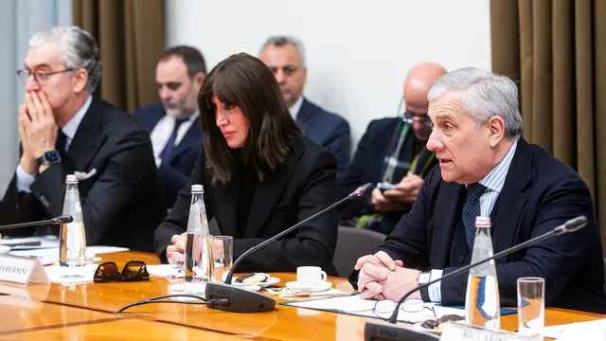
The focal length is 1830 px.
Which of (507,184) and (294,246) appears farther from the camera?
(294,246)

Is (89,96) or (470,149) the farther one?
(89,96)

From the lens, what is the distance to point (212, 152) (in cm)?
691

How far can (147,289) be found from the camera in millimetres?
5292

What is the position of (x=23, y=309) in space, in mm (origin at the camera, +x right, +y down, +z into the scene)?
(-718, 356, 4701)

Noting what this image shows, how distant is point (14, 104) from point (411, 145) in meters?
3.97

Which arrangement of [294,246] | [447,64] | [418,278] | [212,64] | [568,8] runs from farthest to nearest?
[212,64], [447,64], [568,8], [294,246], [418,278]

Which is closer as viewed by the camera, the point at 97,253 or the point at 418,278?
the point at 418,278

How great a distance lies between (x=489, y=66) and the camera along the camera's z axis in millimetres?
8812

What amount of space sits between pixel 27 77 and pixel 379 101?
7.57ft

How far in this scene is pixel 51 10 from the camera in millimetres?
11905

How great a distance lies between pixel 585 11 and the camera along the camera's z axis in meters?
7.42

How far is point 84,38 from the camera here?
26.8 ft

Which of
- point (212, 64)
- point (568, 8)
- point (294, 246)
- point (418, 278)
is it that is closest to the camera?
point (418, 278)

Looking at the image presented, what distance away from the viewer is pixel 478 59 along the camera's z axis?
8921mm

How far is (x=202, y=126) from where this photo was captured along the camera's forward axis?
274 inches

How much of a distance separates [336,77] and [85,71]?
2.27 m

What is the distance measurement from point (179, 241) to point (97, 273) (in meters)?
0.62

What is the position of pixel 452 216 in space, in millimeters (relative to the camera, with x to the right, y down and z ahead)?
(445, 137, 5463)

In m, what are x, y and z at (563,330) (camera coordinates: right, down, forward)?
(0.57, 0.35, 3.98)

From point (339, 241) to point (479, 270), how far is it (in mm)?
3040

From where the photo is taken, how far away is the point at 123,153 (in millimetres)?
7720

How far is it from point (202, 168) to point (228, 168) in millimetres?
321
